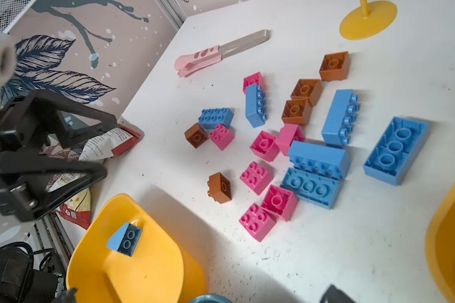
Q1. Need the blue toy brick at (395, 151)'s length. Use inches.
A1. Roughly 2.8 inches.

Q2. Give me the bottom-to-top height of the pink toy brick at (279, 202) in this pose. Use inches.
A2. Roughly 0.9 inches.

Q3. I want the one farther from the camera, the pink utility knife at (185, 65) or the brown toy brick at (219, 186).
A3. The pink utility knife.

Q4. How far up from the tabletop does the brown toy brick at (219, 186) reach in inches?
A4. Roughly 1.2 inches.

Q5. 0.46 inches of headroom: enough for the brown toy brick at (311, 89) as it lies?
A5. No.

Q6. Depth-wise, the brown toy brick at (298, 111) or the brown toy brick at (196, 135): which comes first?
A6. The brown toy brick at (298, 111).

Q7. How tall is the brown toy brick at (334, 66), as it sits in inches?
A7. Roughly 0.9 inches.

